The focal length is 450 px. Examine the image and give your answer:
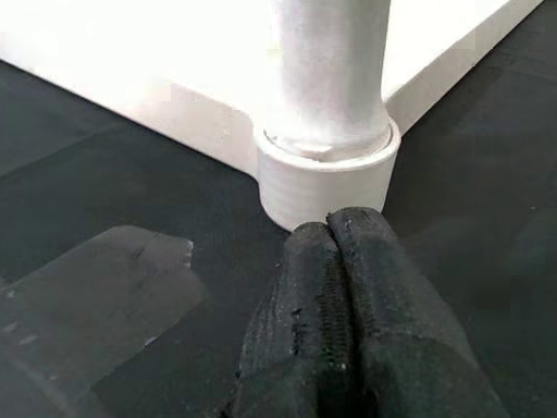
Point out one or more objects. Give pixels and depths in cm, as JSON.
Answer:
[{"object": "corner socket", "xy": [325, 173], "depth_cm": 13.3}]

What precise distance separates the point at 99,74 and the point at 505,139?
200 mm

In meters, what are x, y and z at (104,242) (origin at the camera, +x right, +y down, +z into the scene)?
(-0.062, 0.012, 0.162)

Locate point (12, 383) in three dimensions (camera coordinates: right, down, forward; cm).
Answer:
(-6.9, 4.5, 12.1)

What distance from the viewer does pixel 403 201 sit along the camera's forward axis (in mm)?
174

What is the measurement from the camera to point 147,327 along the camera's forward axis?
5.31 inches

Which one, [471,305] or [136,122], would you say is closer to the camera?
[471,305]

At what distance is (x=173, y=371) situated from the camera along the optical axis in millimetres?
123

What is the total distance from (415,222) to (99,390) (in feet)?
0.379

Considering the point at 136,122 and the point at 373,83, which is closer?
the point at 373,83

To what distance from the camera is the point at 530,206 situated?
6.78 inches

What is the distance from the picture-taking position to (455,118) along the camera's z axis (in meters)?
0.227

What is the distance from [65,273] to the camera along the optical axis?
15.1 cm

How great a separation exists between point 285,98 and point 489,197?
0.101m

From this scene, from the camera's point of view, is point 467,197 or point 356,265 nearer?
point 356,265

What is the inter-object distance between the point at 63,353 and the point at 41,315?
17 millimetres

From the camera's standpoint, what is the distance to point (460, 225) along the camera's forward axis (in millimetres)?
163

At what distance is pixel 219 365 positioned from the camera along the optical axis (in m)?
0.125
